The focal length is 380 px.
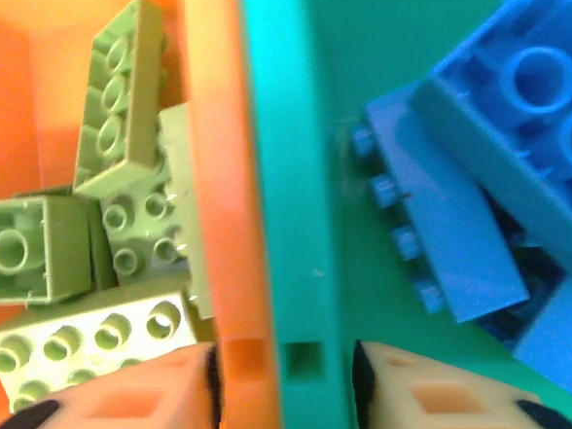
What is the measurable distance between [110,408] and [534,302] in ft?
0.340

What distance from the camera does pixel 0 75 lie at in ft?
0.475

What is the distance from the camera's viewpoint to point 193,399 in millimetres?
68

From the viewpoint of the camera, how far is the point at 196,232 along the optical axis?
11.1 centimetres

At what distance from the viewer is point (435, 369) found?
7.3cm

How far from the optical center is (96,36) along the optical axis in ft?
0.450

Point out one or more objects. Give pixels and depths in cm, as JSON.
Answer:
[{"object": "shared bin wall", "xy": [287, 173], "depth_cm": 6.2}]

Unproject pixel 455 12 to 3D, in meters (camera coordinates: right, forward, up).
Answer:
(0.056, 0.125, 0.067)

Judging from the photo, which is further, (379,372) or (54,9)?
(54,9)

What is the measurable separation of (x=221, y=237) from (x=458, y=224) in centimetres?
6.4

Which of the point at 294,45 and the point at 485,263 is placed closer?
the point at 294,45

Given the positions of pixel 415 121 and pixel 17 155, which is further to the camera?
pixel 17 155

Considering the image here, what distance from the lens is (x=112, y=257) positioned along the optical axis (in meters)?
0.139

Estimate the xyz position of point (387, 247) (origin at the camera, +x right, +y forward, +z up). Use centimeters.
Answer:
(3.4, 13.0, -1.1)

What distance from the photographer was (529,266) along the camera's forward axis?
0.106 metres

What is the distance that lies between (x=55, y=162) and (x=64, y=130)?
0.014 metres

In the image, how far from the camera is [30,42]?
156 millimetres

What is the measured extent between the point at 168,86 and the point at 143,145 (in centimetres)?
3.7
